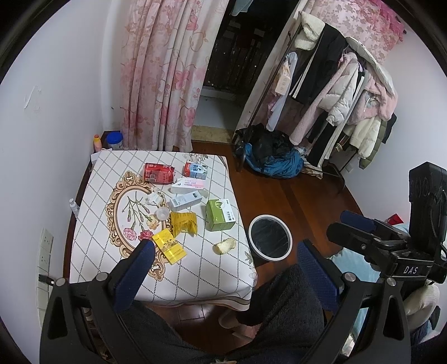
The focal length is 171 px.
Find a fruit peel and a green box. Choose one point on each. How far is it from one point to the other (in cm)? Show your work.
Fruit peel: pixel (225, 246), depth ≈ 48.5 cm
Green box: pixel (220, 215), depth ≈ 49.7 cm
Gap in the image plane ≈ 9.5 cm
Depth gap = 49.7 - 48.5 = 1.2 cm
Distance = √(gap in the image plane² + depth gap²) = √(9.5² + 1.2²) = 9.6 cm
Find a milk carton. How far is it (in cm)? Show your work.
Pixel: (196, 171)
Edges: (184, 168), (207, 172)
Size in pixels = √((207 - 184)² + (172 - 168)²) = 23 px
Actual size ≈ 8.7 cm
Depth = focal length × actual size / size in pixels = 171 × 8.7 / 23 = 64.7 cm
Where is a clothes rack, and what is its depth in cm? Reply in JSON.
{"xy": [335, 93], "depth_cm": 85.7}
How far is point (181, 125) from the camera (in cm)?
117.7
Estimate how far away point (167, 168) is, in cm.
54.3
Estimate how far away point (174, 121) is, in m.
1.126
